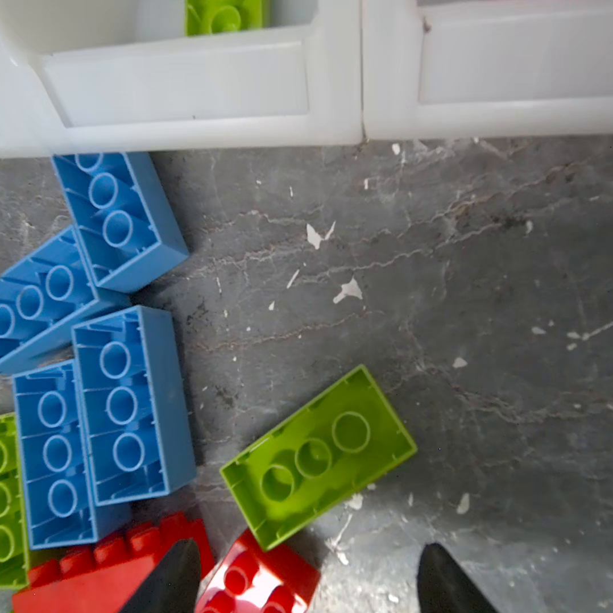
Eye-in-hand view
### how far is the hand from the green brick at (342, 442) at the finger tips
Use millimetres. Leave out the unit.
43

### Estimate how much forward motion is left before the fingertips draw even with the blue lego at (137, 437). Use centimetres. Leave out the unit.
4.9

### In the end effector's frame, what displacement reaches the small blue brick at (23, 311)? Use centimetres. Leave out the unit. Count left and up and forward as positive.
(11.4, 2.8, 8.3)

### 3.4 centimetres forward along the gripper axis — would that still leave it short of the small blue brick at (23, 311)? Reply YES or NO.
YES

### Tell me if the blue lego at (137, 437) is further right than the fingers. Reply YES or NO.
NO

